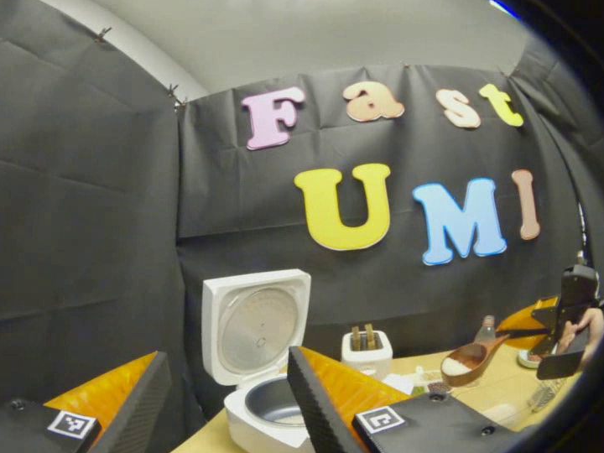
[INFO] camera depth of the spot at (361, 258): 937 mm
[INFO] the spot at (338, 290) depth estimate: 932 mm
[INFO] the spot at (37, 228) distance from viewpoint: 410 mm
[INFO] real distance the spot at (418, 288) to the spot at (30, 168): 1262 mm
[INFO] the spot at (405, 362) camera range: 801 mm
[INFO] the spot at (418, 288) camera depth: 885 mm
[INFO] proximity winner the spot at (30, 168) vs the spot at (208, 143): The spot at (30, 168)
